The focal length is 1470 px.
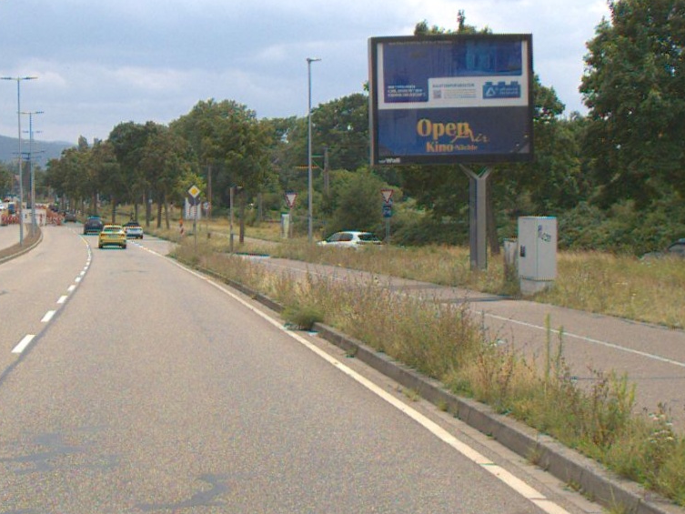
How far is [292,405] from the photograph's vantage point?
1249 cm

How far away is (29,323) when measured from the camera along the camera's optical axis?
21.7 m

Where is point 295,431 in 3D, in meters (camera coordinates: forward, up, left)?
(10.88, -1.23, 0.36)

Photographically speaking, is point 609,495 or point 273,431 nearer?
point 609,495

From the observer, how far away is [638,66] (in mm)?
62576

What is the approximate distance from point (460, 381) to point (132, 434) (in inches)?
137

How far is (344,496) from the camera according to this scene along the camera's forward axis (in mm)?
8465

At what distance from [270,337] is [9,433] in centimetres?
940

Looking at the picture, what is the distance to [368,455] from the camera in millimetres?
9921

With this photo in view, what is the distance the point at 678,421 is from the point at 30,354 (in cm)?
843

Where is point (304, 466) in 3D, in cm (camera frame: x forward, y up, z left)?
(949, -128, 25)

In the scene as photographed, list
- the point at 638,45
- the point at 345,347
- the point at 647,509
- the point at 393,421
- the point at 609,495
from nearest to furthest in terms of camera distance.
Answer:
1. the point at 647,509
2. the point at 609,495
3. the point at 393,421
4. the point at 345,347
5. the point at 638,45

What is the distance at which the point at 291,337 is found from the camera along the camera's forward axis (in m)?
19.9

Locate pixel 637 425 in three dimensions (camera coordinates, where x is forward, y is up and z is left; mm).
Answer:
(9862, -1036, -1886)

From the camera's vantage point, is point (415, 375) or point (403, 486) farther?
point (415, 375)

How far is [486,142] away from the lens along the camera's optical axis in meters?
34.6

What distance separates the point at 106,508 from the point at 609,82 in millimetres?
56720

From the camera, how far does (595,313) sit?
70.0 ft

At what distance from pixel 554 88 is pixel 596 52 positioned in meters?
5.54

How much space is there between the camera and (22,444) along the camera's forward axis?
9.94 metres

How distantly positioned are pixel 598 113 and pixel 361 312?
47.3m

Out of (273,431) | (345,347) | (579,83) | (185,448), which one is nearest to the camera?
(185,448)
